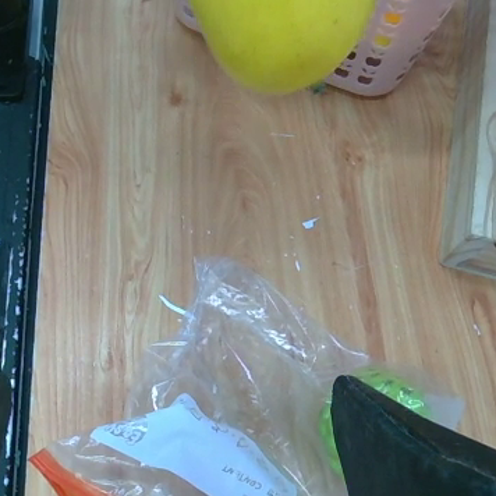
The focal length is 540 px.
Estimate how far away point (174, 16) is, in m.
0.541
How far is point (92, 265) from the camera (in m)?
0.442
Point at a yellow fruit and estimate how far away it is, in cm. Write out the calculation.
Location: (277, 41)
Edges: (206, 41), (358, 41)
Apparent size = 358 - 206 = 152 px
Actual size ≈ 4.7 cm
Depth = focal length · actual size / apparent size = 540 · 4.7 / 152 = 16.7 cm
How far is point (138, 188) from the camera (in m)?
0.468
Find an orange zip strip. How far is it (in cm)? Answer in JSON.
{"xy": [77, 493], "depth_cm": 30.5}
